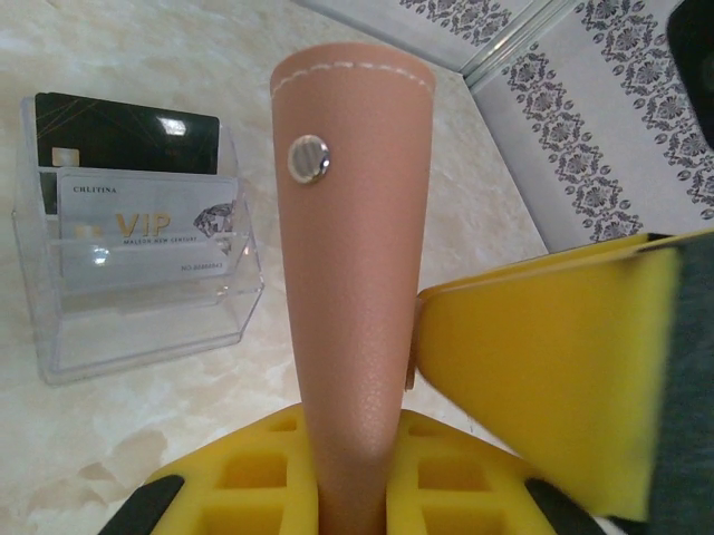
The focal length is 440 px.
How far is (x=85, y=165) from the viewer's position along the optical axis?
211 mm

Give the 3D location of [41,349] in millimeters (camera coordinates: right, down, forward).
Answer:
(-149, 38, 210)

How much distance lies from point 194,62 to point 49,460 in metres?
0.302

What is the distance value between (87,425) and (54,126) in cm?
14.1

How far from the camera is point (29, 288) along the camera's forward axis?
21.8 centimetres

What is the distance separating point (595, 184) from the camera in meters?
0.655

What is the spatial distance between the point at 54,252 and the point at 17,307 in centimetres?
3.9

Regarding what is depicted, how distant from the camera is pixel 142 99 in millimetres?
308

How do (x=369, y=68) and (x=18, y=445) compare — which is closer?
(x=369, y=68)

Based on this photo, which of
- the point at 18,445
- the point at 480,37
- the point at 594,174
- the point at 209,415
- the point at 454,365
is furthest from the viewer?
the point at 480,37

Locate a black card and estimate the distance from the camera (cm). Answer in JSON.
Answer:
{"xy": [123, 134], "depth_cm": 21.9}

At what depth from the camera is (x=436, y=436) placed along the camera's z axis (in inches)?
3.03

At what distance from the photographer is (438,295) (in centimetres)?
7.9

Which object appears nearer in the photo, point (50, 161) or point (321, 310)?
point (321, 310)

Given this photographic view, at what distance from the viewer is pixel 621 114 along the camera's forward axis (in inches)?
24.56

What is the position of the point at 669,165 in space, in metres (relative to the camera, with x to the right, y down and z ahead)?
(0.432, -0.143, 0.585)

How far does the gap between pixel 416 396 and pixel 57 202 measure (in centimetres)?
27.6

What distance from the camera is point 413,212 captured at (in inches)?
2.51

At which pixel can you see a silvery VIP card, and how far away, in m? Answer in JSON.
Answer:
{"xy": [145, 229], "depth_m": 0.225}

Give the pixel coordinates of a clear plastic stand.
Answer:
(134,312)
